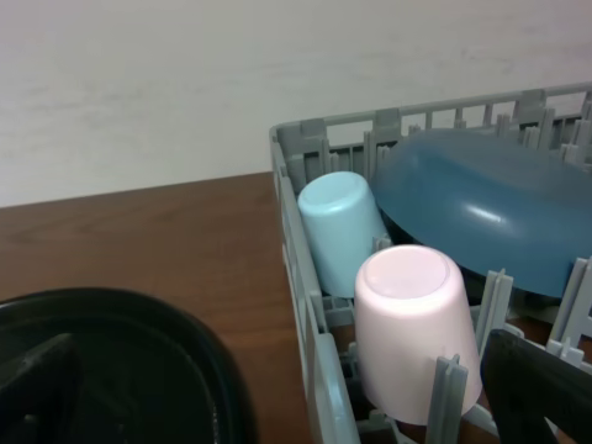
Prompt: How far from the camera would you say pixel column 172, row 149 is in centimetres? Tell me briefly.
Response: Around 59.3 centimetres.

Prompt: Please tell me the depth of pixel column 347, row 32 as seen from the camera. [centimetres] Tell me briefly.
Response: Looks like 53.9 centimetres.

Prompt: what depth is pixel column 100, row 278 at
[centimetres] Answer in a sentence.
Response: The camera is 42.6 centimetres from pixel column 100, row 278.

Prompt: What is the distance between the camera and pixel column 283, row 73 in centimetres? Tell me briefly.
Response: Looks like 55.6 centimetres.

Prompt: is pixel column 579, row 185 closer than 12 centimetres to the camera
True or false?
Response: False.

